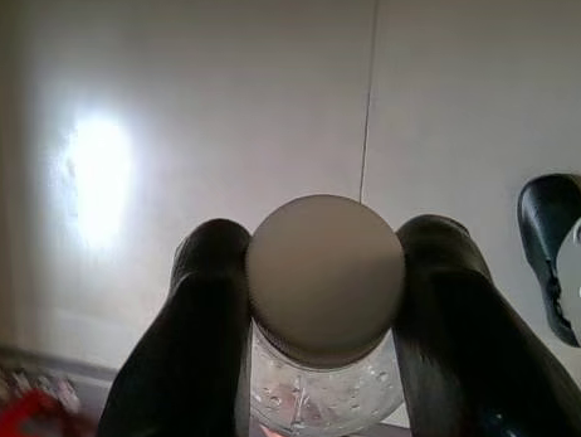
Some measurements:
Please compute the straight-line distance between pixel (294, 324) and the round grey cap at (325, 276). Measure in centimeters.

Approx. 0.9 centimeters.

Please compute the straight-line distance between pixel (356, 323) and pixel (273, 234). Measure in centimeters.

Approx. 2.0 centimeters.

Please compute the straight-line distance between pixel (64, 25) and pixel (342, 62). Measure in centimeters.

Approx. 47.0 centimeters.

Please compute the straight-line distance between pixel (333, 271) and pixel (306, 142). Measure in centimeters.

Approx. 59.5 centimeters.

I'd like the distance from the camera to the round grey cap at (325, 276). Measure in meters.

Approx. 0.084 meters.

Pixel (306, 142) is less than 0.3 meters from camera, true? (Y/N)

N.

